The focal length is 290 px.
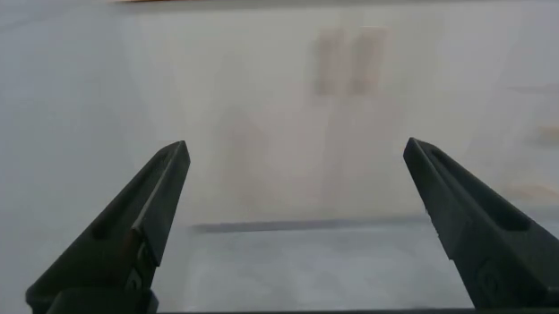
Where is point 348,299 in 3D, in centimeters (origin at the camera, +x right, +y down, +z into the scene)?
(20.1, 42.1, 85.6)

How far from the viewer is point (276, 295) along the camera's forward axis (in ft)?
2.84

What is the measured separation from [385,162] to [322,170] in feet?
0.58

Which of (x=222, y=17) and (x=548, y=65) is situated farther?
(x=548, y=65)

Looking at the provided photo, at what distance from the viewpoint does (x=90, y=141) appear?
458 millimetres

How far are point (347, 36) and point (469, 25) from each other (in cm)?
25.1

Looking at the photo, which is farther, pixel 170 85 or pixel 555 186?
pixel 555 186

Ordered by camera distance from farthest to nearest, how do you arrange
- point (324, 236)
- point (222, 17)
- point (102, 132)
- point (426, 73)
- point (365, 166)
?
point (324, 236) → point (365, 166) → point (426, 73) → point (222, 17) → point (102, 132)

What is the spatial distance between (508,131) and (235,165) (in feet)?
2.39

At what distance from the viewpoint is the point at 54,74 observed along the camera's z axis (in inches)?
15.72

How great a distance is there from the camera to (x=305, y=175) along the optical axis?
830 mm

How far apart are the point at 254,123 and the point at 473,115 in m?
0.55

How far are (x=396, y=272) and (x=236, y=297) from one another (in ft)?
1.65

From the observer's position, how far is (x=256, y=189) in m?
0.85

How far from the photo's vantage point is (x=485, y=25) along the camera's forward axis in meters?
0.60

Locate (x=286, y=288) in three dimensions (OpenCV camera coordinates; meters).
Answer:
(0.018, 0.403, 0.885)

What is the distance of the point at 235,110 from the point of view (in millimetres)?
694

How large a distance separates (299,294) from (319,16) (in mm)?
748

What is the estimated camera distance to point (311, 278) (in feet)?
2.98

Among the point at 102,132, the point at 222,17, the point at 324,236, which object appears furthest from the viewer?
the point at 324,236

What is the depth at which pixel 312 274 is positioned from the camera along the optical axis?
0.92 meters

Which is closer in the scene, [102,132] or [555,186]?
[102,132]

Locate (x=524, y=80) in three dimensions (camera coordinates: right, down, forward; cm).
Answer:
(56.5, -17.8, 67.9)
